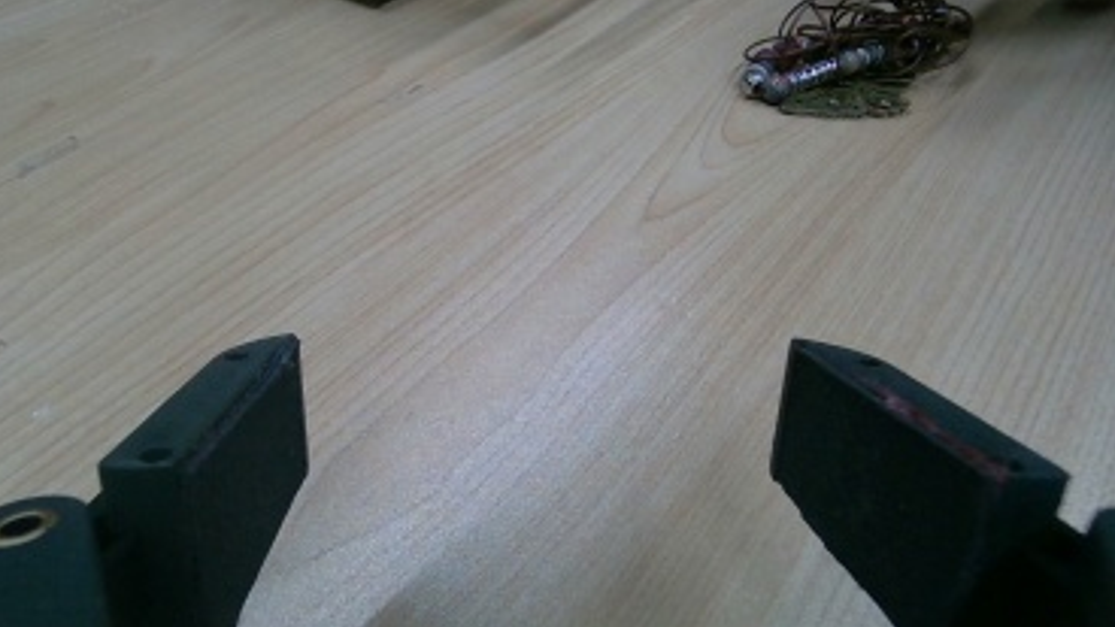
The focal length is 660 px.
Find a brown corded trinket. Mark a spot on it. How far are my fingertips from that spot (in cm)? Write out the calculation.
Where the fingertips would meet: pixel (532, 383), depth ≈ 11.4 cm
Brown corded trinket: pixel (865, 34), depth ≈ 21.7 cm
Ahead = object depth - fingertip depth = 21.7 - 11.4 = 10.3 cm
Right of the fingertips ≈ 12.0 cm
Down from the fingertips ≈ -10.9 cm
Total distance = √(ahead² + right² + down²) = √(10.3² + 12.0² + (-10.9)²) = 19.2 cm
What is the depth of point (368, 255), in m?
0.181
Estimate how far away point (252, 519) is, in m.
0.082
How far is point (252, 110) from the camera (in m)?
0.238
